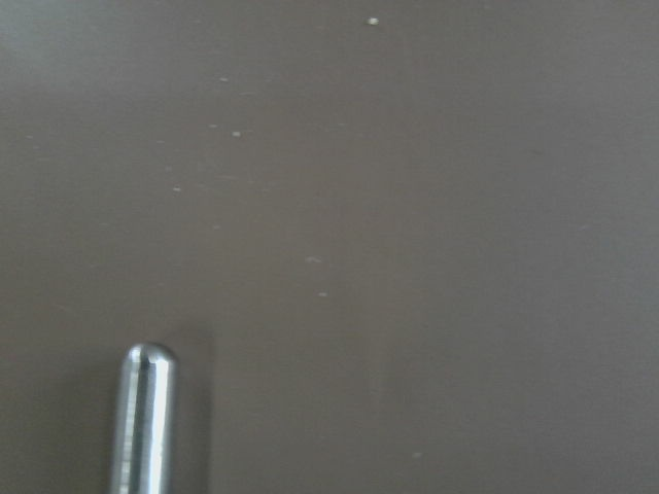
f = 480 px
So how far is pixel (605, 387) from pixel (348, 267)?
A. 25.7 cm
B. 12.6 cm
C. 107.4 cm
D. 52.5 cm
B. 12.6 cm
Straight-line distance, pixel (257, 104) to pixel (589, 232)?
A. 2.4 cm
B. 4.6 cm
C. 17.5 cm
D. 9.0 cm
C. 17.5 cm
Work out how far pixel (590, 397) is from pixel (637, 26).
A. 46.7 cm
B. 30.0 cm
C. 19.2 cm
C. 19.2 cm
Who's closer to the camera, pixel (590, 397) or pixel (637, 26)?
A. pixel (637, 26)
B. pixel (590, 397)
B. pixel (590, 397)
Report the depth value at pixel (257, 104).
A. 16.7 cm
B. 24.8 cm
B. 24.8 cm
